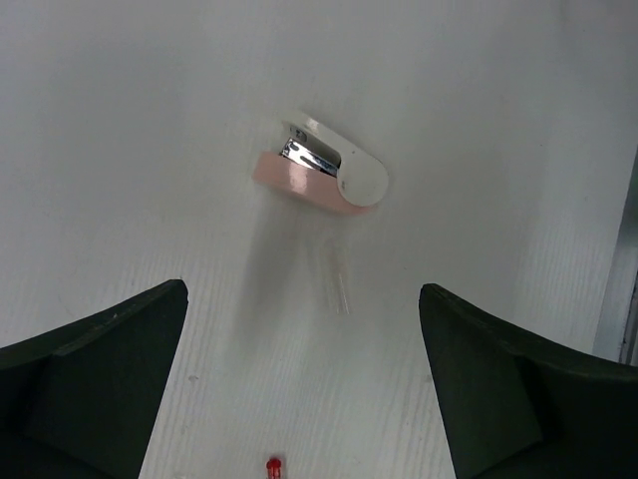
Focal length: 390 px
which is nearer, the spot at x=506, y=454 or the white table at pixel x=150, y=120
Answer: The spot at x=506, y=454 is nearer.
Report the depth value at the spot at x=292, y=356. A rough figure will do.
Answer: Roughly 21 centimeters from the viewpoint.
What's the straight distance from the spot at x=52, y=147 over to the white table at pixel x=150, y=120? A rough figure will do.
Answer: My estimate is 5 centimeters.
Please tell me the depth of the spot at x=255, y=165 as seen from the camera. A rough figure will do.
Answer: That's 21 centimeters.
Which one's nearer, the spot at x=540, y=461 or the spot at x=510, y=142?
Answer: The spot at x=540, y=461 is the nearer one.
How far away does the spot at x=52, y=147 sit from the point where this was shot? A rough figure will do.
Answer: 21 centimeters, roughly.
